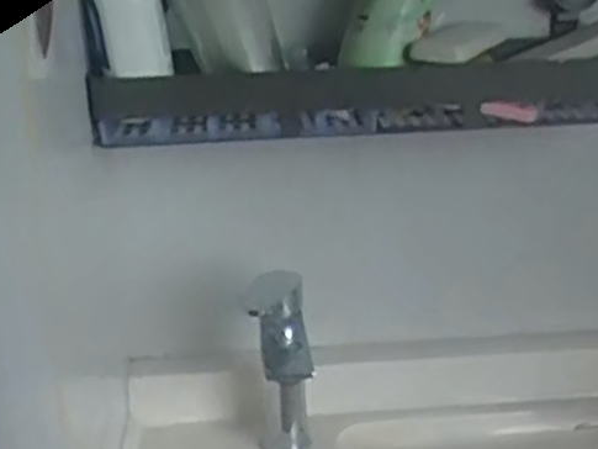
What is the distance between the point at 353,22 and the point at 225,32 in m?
0.11

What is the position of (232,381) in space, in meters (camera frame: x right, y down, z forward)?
(-0.070, 0.165, 0.873)

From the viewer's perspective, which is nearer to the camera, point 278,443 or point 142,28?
point 142,28

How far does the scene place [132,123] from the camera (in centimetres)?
75.0

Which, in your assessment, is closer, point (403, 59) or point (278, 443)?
point (403, 59)

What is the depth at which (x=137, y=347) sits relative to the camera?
2.847 ft

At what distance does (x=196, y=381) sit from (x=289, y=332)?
0.509ft

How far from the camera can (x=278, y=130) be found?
27.99 inches

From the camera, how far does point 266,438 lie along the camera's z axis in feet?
2.73

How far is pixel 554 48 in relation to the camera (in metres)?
0.80

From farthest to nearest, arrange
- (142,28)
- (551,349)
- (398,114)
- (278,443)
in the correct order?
(551,349), (278,443), (398,114), (142,28)

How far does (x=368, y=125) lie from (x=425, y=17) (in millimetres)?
104

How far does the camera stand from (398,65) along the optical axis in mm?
716

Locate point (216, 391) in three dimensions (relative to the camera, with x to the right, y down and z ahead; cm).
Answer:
(-8.7, 17.6, 87.2)

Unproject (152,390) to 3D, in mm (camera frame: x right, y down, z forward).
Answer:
(-153, 173, 869)

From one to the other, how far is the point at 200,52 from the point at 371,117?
0.16 m

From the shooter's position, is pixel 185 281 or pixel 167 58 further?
pixel 185 281

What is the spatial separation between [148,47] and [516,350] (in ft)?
1.94

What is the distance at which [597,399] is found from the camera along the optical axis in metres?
0.94

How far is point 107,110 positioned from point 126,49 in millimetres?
66

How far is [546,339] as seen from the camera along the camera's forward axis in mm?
986

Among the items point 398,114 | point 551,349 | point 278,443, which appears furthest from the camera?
point 551,349

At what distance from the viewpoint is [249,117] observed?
2.504 ft
